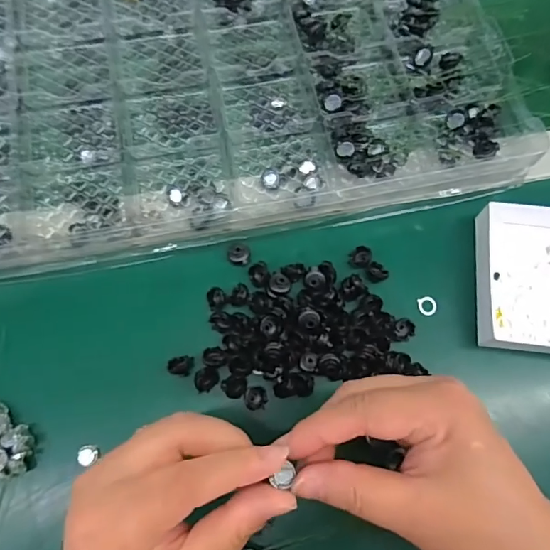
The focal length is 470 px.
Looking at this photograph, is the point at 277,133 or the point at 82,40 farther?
the point at 82,40

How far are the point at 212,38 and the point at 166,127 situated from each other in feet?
0.31

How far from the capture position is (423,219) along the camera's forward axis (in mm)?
349

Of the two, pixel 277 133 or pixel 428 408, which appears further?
pixel 277 133

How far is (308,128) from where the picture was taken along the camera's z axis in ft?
1.17

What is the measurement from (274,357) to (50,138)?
229 mm

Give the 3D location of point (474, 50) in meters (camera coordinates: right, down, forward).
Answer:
(0.159, -0.178, 0.373)

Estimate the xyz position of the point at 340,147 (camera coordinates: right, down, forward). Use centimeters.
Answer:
(4.7, -9.1, 33.8)

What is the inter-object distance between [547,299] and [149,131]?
31.2cm

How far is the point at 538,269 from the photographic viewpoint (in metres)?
0.33

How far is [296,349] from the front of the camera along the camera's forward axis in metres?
0.31

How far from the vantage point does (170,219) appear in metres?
0.33

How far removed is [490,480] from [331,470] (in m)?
0.06

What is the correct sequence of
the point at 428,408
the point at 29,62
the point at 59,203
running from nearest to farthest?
the point at 428,408 → the point at 59,203 → the point at 29,62

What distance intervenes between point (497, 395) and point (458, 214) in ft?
0.44

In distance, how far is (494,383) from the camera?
1.000 feet

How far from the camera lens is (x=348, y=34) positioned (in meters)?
0.39

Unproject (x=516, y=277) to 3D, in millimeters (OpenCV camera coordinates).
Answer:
(173, 2, 329)

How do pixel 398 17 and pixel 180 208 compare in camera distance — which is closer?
pixel 180 208

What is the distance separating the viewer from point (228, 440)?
7.80 inches

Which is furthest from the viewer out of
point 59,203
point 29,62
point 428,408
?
point 29,62

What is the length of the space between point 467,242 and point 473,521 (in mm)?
217

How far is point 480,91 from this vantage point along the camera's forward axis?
14.21 inches
